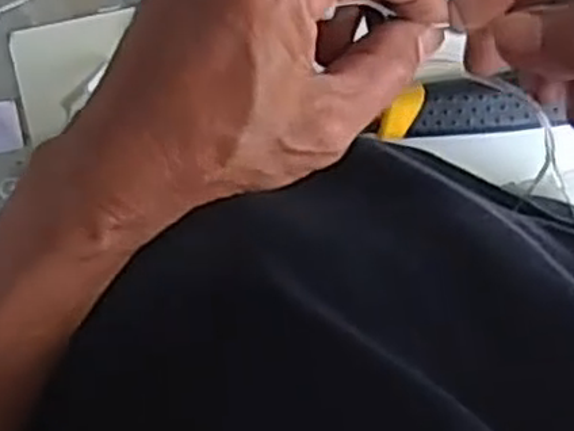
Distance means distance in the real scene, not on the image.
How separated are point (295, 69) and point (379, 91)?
0.115ft

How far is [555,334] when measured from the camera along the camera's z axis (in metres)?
0.291

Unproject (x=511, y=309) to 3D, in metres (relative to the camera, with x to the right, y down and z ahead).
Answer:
(0.072, 0.030, 0.302)

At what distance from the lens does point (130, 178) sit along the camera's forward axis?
26.5cm

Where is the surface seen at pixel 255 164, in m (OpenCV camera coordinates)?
(-0.010, -0.015, 0.267)

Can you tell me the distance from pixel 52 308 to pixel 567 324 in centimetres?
16.2

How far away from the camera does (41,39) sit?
47.6cm

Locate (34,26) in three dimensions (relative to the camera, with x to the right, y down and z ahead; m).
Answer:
(-0.139, -0.104, 0.475)

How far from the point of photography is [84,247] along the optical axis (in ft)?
0.883

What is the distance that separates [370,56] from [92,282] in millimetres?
114

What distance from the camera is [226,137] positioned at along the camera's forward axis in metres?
0.260

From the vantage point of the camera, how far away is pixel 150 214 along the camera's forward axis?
0.899 feet

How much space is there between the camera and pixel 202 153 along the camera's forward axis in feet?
0.858

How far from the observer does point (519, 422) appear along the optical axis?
25.7cm

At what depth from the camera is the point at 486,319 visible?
0.981 ft
